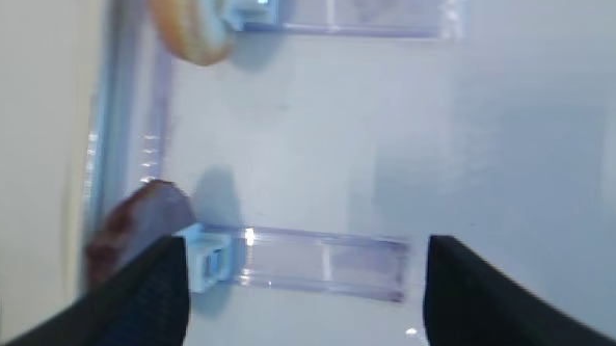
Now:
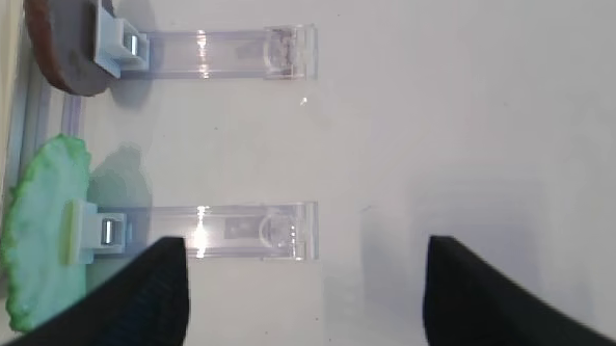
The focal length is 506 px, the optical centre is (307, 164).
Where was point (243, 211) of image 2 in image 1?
out of view
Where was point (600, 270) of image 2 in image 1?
out of view
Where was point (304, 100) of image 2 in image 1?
hidden
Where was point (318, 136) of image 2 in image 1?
out of view
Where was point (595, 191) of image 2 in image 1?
out of view
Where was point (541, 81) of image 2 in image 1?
out of view
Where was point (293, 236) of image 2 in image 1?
out of view
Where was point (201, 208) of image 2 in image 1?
out of view
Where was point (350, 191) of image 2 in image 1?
out of view
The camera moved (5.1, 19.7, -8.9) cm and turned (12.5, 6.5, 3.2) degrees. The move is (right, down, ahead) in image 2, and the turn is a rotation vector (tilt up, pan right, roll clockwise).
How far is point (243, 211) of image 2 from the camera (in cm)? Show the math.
Match in image 1: out of view, so can't triangulate
Depth ≈ 34.7 cm
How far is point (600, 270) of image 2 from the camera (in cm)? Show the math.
Match in image 1: out of view, so can't triangulate
Depth ≈ 33.0 cm
